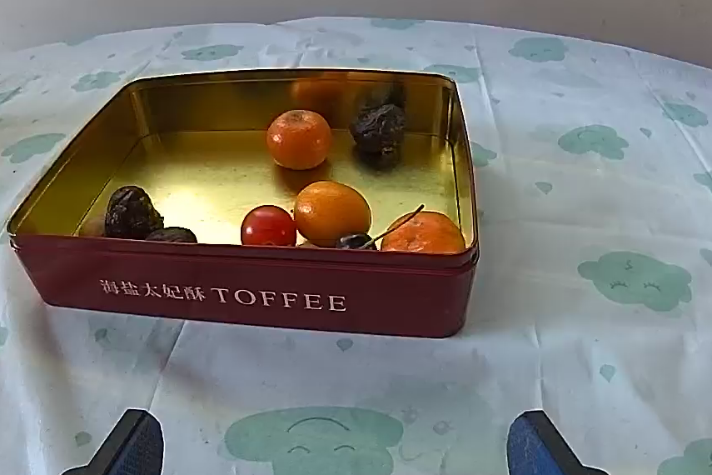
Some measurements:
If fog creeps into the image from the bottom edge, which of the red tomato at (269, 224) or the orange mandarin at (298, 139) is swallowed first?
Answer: the red tomato
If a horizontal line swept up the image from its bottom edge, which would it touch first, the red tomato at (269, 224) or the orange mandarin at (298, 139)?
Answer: the red tomato
